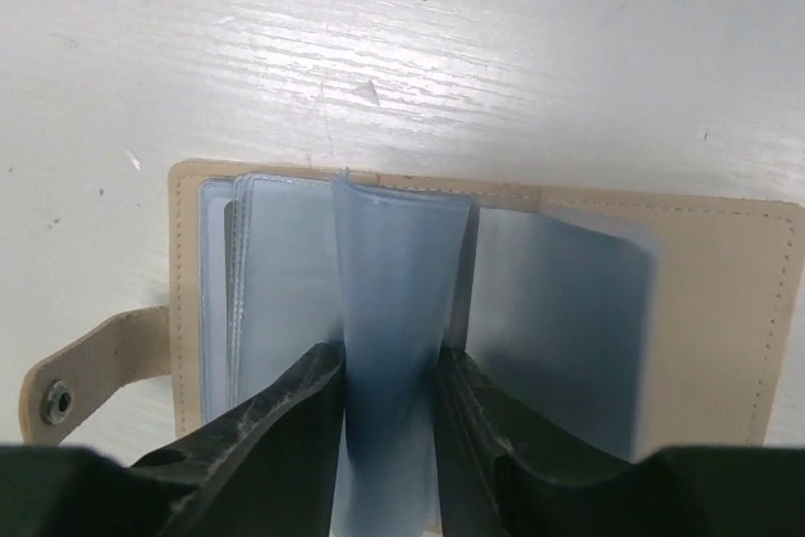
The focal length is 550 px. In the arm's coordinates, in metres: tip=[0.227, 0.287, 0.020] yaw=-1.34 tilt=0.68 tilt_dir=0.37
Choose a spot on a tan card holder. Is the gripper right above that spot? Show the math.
Tan card holder: at (733, 251)
Spot straight below the gripper: (387, 361)
Error right in the image ≈ 0.091 m
Error up in the image ≈ 0.031 m
Image right, in the arm's axes = (cos(yaw), sin(yaw)) = (cos(-1.34), sin(-1.34)) = (0.229, -0.973)
Image up, in the arm's axes = (-sin(yaw), cos(yaw)) = (0.973, 0.229)
Move = error right * image right + error up * image up = 0.091 * (0.229, -0.973) + 0.031 * (0.973, 0.229) = (0.051, -0.081) m
Goal = tip + move = (0.227, 0.287) + (0.051, -0.081) = (0.278, 0.206) m
Length of the move = sqrt(0.051^2 + (-0.081)^2) = 0.096 m
Lined up (within 0.02 m)? 0.096 >= 0.02, so no
